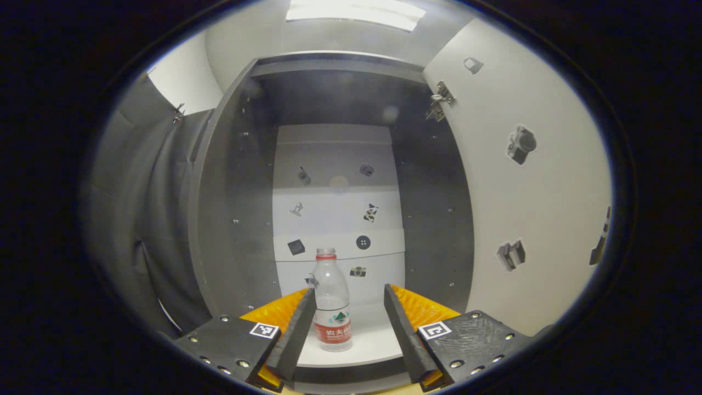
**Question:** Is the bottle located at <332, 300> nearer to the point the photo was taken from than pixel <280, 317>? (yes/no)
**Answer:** No.

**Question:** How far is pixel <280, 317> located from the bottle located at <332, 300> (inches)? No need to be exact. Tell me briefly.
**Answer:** Pixel <280, 317> and the bottle located at <332, 300> are 6 inches apart.

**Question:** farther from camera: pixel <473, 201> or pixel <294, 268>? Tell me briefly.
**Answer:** Given pixel <473, 201> and pixel <294, 268>, the farther one from the lens is pixel <294, 268>.

